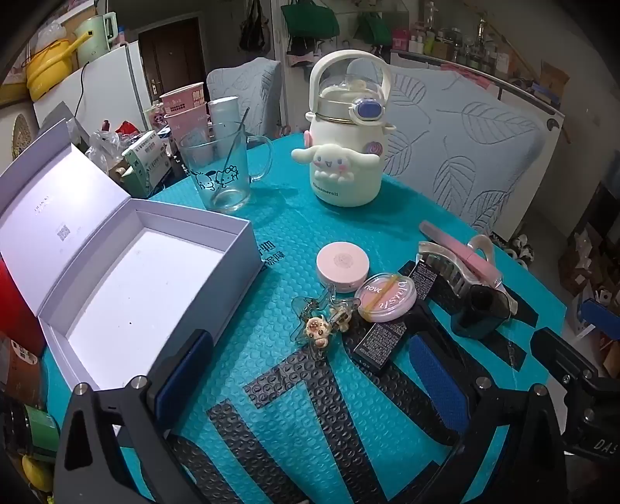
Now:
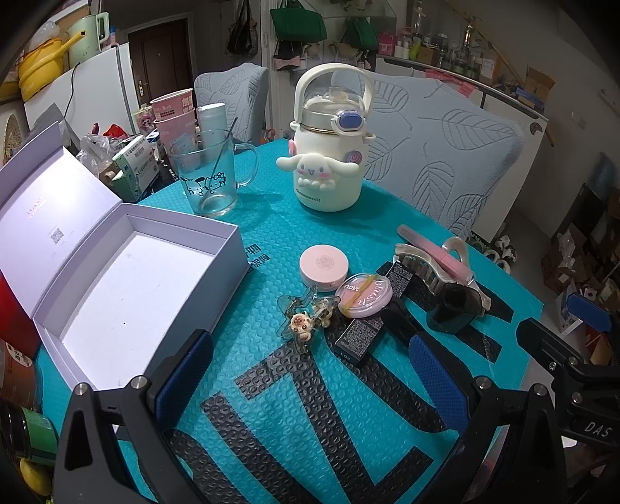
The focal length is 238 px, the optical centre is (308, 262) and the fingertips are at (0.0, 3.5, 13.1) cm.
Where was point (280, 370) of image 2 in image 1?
[293, 378]
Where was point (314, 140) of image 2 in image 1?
[331, 130]
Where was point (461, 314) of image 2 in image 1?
[487, 318]
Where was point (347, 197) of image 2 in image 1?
[367, 191]
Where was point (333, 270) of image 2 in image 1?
[353, 269]
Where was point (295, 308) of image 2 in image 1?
[311, 310]
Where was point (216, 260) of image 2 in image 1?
[225, 257]
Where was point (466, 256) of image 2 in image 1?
[492, 255]
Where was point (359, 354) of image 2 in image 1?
[379, 362]
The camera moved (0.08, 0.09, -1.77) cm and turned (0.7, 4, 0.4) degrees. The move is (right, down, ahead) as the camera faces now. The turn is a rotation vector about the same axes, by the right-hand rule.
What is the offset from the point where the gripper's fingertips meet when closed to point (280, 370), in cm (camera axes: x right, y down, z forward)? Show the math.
Same point in image 1: (293, 378)
Lens distortion: small
Corrected for the turn = (293, 378) rotated by (-0.7, -4, -0.4) degrees = (277, 383)
Shift in y = 383 - 370 = 13 px
Pixels from centre = 383 - 262 = 121 px
Depth = (focal length * move down - pixels from centre * move ahead) / shift = (238 * 0.09 - 121 * (-1.77)) / 13 = (21.42 - (-214.17)) / 13 = 235.59 / 13 = 18.1 cm
Right of the camera ≈ -2.3 cm
Down from the camera ≈ 8.9 cm
From the fingertips = (right, down, depth) - fingertips = (-2.3, 8.9, 18.1) - (0.0, 3.5, 13.1) = (-2.3, 5.4, 5.0) cm
If I closed now, would that point be between the fingertips? no
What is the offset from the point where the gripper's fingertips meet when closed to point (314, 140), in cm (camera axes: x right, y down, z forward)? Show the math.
Same point in image 1: (331, 130)
Lens distortion: too large to triangulate
Depth by eye ≈ 24.4 cm
Right of the camera ≈ 0.6 cm
Down from the camera ≈ -13.8 cm
From the fingertips = (right, down, depth) - fingertips = (0.6, -13.8, 24.4) - (0.0, 3.5, 13.1) = (0.6, -17.3, 11.3) cm
If I closed now, would that point be between the fingertips? no
